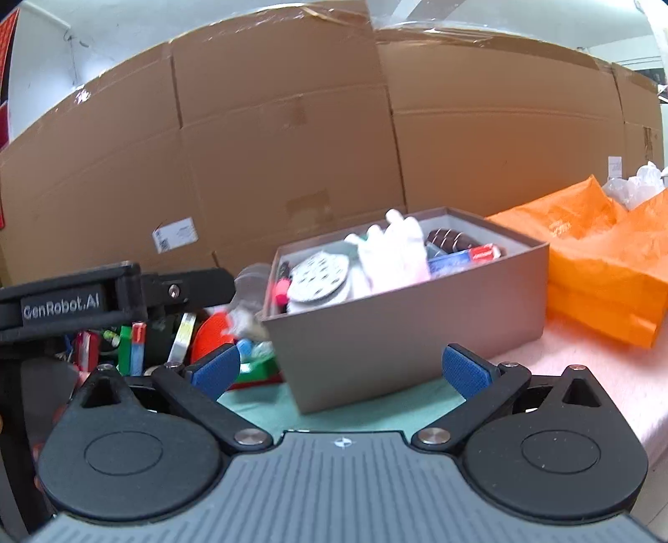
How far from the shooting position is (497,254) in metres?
0.313

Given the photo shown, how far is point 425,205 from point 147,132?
491mm

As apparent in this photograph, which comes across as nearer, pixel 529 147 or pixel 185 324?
pixel 185 324

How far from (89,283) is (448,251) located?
0.400 metres

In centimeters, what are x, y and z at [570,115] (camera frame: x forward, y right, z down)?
(47.7, 49.5, -33.9)

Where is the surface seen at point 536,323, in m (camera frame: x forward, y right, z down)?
(0.303, 0.223, 0.060)

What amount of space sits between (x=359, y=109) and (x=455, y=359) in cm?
44.3

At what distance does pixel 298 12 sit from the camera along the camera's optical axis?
1.203 ft

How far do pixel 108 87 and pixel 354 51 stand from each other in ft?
1.424

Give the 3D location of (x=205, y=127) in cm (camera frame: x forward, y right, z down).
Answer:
(41.6, -21.5, -22.6)

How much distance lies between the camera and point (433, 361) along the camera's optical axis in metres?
0.294

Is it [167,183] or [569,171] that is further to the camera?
[569,171]

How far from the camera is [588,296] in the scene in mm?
254

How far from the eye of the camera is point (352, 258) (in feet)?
1.148

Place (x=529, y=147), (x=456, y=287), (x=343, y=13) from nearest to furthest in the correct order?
(x=456, y=287) → (x=343, y=13) → (x=529, y=147)

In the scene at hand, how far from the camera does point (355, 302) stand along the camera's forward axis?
258 mm

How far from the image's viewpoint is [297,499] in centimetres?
3.9

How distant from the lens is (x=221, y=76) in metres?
0.390

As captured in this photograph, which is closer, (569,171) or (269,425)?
(269,425)

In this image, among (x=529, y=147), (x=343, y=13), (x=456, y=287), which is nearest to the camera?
(x=456, y=287)

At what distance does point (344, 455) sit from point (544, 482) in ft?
0.124

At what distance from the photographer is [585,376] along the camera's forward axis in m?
0.069

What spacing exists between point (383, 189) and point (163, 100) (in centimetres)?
40.2
